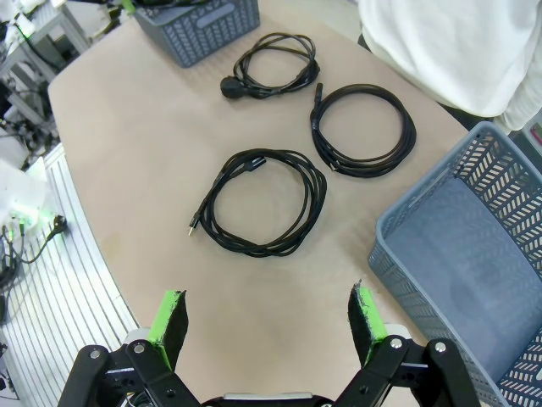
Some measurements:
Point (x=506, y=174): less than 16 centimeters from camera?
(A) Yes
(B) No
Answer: (B) No
